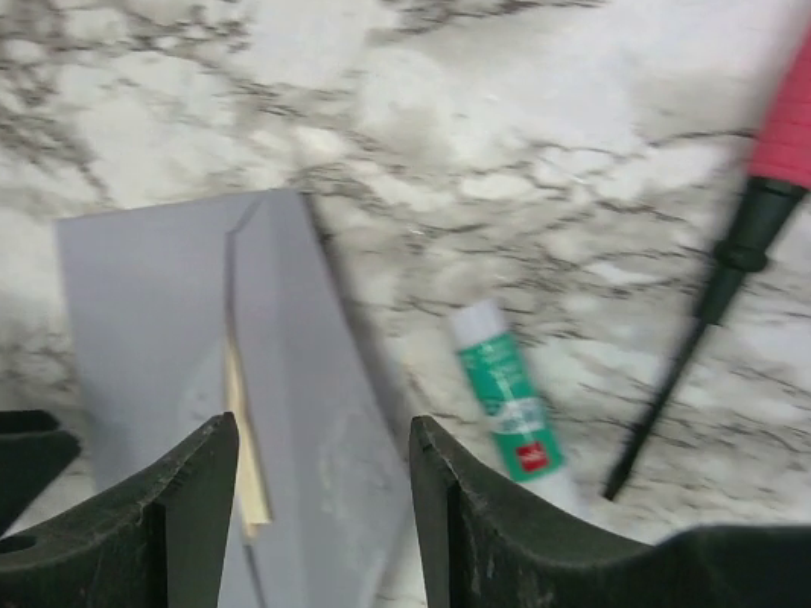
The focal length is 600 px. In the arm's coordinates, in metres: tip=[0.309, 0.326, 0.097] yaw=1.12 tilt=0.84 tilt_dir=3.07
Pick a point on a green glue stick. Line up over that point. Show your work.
Green glue stick: pixel (533, 459)
Going straight down, the gripper lands at: (412, 382)
Error right in the picture ~ 0.045 m
Error up in the picture ~ -0.020 m
Picture right, in the arm's axes = (cos(yaw), sin(yaw)) = (cos(1.12), sin(1.12)) = (0.436, 0.900)
Picture up, in the arm's axes = (-sin(yaw), cos(yaw)) = (-0.900, 0.436)
Move = error right * picture right + error up * picture up = 0.045 * (0.436, 0.900) + (-0.020) * (-0.900, 0.436) = (0.038, 0.032) m
Target = tip + move = (0.309, 0.326) + (0.038, 0.032) = (0.347, 0.358) m
Distance to move = sqrt(0.038**2 + 0.032**2) = 0.050 m
Lined up already (within 0.02 m)? 0.050 >= 0.02, so no
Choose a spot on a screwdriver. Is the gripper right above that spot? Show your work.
Screwdriver: pixel (787, 166)
Going straight down, the gripper lands at: (412, 382)
Error right in the picture ~ 0.109 m
Error up in the picture ~ 0.066 m
Picture right, in the arm's axes = (cos(yaw), sin(yaw)) = (cos(1.12), sin(1.12)) = (0.436, 0.900)
Picture up, in the arm's axes = (-sin(yaw), cos(yaw)) = (-0.900, 0.436)
Move = error right * picture right + error up * picture up = 0.109 * (0.436, 0.900) + 0.066 * (-0.900, 0.436) = (-0.012, 0.127) m
Target = tip + move = (0.309, 0.326) + (-0.012, 0.127) = (0.297, 0.453) m
Distance to move = sqrt((-0.012)**2 + 0.127**2) = 0.128 m
Lined up (within 0.02 m)? 0.128 >= 0.02, so no
